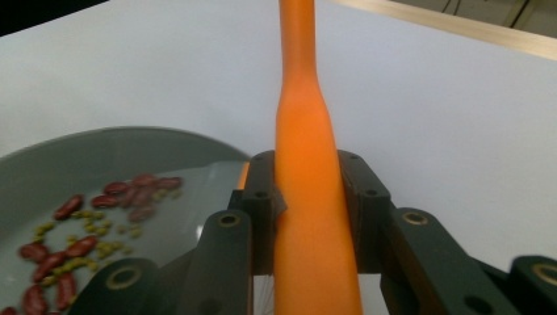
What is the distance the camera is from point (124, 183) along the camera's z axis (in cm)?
17.6

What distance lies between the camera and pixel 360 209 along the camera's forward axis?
78 mm

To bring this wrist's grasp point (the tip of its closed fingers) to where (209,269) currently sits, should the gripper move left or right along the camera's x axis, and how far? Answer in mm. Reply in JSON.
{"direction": "left", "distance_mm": 22}

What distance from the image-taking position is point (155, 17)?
1.115 feet

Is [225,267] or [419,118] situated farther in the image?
[419,118]

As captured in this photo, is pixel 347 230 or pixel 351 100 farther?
pixel 351 100

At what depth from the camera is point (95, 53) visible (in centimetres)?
28.6

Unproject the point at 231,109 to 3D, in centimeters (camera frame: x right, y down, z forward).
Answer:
(-3.5, -3.8, 22.3)

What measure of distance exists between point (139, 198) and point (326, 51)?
210 mm

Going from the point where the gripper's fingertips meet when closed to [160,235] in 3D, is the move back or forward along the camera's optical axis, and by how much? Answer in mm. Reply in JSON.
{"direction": "forward", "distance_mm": 42}

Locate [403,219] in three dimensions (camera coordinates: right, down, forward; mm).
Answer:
(31, 15, 71)

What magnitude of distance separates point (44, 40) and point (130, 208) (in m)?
0.272

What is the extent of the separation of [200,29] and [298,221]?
0.298 metres

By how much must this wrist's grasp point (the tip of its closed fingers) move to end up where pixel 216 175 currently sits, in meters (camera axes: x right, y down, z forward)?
(-0.048, 0.003, 0.068)

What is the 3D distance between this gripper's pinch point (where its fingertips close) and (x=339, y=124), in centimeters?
10.8

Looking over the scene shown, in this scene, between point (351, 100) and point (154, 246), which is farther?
point (351, 100)

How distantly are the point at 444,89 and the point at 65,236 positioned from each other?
282 millimetres

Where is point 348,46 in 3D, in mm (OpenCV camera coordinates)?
(70, -110, 280)

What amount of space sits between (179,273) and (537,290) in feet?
0.235

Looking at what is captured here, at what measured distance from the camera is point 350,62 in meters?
0.261

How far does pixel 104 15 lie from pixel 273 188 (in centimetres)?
38.3

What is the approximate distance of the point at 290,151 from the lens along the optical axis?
0.332 feet

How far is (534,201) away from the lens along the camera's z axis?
16.1 centimetres

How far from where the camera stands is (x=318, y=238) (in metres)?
0.079

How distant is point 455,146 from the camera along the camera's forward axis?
7.48 inches

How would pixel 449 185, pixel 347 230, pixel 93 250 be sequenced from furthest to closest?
pixel 449 185, pixel 93 250, pixel 347 230

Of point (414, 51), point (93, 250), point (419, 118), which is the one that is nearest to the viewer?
point (93, 250)
